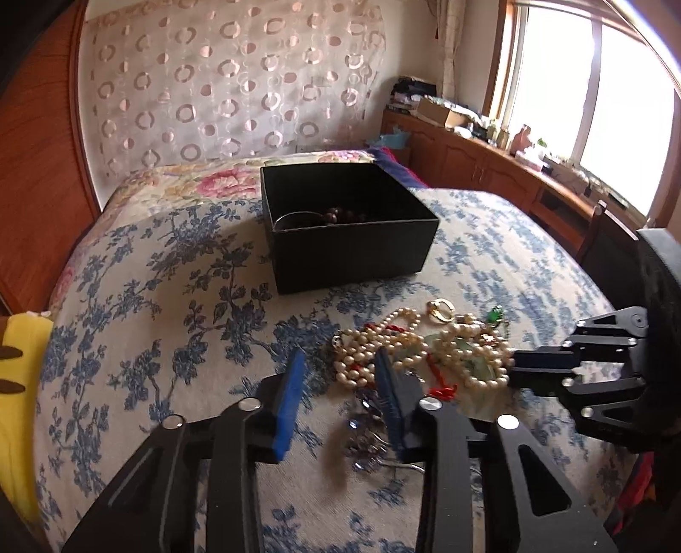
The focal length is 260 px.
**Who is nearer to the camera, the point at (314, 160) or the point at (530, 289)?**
the point at (530, 289)

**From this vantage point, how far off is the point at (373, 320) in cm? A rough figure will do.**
19 cm

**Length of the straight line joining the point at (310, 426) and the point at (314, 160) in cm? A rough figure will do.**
131 cm

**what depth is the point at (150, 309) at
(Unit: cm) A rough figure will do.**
17 cm

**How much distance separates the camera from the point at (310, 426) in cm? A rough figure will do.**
13 cm

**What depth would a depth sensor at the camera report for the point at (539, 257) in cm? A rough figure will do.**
29 cm

